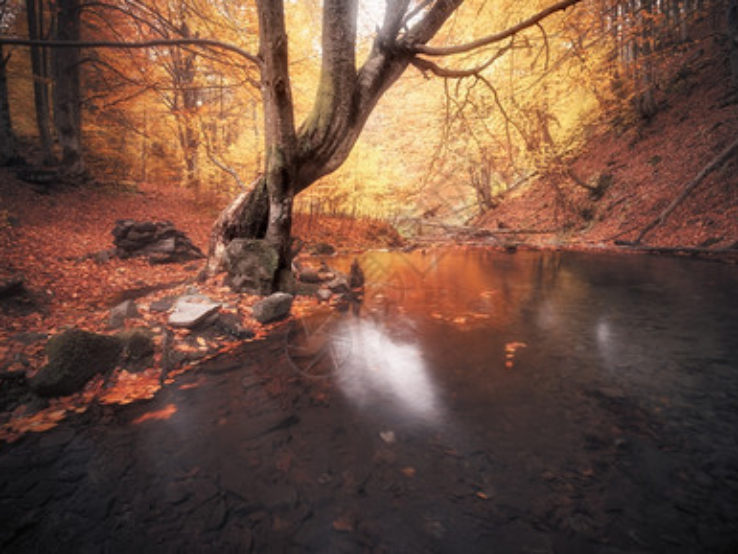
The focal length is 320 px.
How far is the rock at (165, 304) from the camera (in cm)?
408.2
